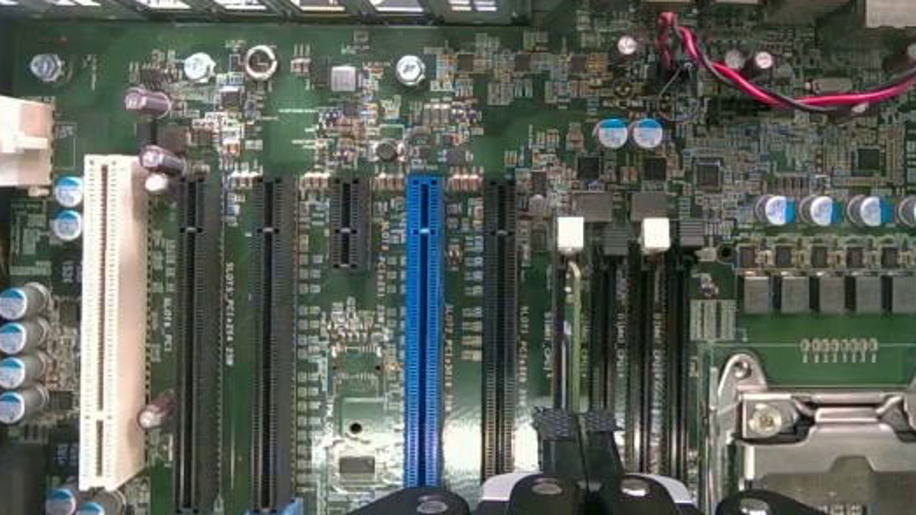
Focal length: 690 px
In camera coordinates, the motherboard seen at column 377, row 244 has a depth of 7.6 inches.
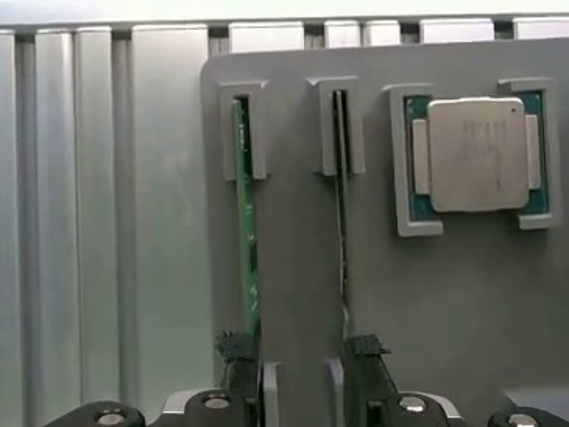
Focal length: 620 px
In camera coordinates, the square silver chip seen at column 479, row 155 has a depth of 9.2 inches.
